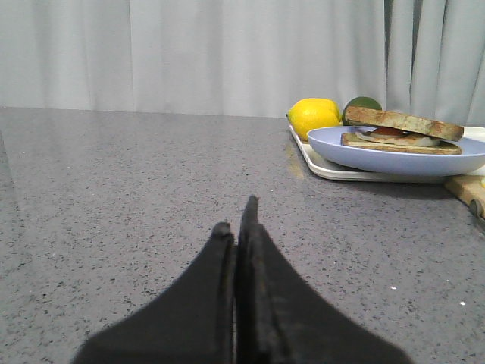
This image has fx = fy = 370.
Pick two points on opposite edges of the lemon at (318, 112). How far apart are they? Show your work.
True size ≈ 8.6 cm
Endpoints: (292, 125), (336, 104)
Size in the image = √((336 − 292)² + (125 − 104)²) = 49 px
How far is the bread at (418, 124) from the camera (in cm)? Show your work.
True size ≈ 13.9 cm
Endpoints: (346, 113), (463, 132)
Size in the image = √((463 − 346)² + (132 − 113)²) = 119 px
Distance = focal length × true size / size in the image = 370 × 13.9 / 119 = 43.2 cm
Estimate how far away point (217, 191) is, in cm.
41.0
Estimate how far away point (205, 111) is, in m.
0.776
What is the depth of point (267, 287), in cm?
7.6
